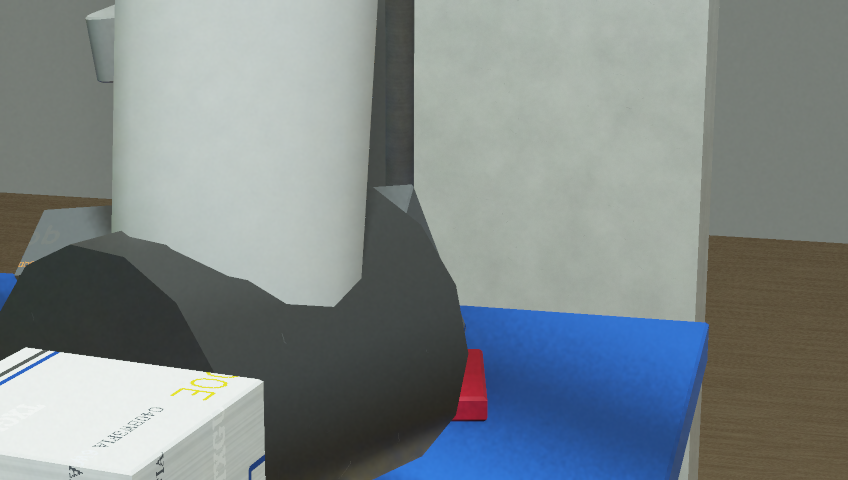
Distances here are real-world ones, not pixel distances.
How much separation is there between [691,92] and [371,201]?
54.44 inches

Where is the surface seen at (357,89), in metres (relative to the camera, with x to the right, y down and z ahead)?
(-0.020, -0.045, 0.554)

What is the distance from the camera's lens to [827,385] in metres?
3.879

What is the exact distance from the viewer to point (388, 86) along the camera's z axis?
3.376 ft

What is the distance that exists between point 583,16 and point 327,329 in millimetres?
1439

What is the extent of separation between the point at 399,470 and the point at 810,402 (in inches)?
115.22

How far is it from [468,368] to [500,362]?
0.198ft

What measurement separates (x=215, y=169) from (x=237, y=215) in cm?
1.5

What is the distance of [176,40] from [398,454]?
163 mm

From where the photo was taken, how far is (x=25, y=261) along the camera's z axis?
0.811m

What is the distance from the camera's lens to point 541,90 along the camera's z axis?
199.2 cm

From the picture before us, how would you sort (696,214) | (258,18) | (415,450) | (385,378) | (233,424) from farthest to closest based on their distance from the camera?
(696,214), (415,450), (385,378), (258,18), (233,424)

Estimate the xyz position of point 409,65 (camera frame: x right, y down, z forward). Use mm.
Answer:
(-8, -96, 1025)

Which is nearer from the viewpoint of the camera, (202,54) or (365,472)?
(202,54)

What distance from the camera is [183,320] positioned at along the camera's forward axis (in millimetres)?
528

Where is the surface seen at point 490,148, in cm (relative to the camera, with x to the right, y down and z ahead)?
(7.2, -10.0, 202.2)

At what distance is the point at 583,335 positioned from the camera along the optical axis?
3.913ft

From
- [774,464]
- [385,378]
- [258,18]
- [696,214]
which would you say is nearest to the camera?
[258,18]

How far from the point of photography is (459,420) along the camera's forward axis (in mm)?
1041

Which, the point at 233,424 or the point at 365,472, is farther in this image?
the point at 365,472

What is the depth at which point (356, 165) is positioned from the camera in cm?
56.4

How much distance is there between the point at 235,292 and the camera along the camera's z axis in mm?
545
